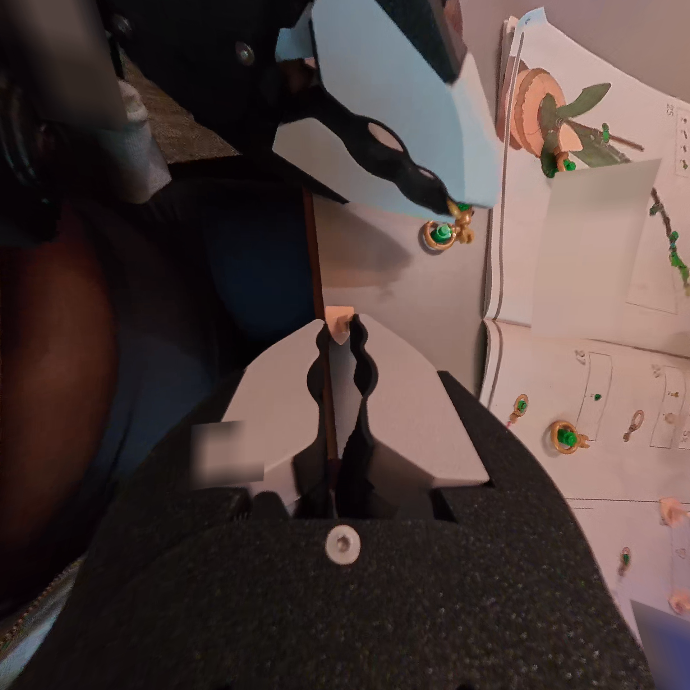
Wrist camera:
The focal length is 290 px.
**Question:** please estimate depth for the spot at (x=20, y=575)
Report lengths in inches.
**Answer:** about 5.4 inches

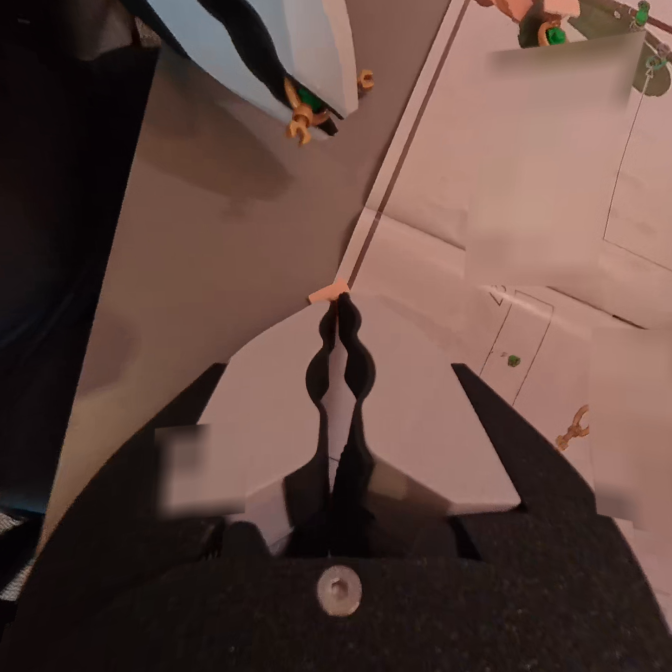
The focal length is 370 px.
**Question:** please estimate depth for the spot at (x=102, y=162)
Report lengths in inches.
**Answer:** about 10.2 inches

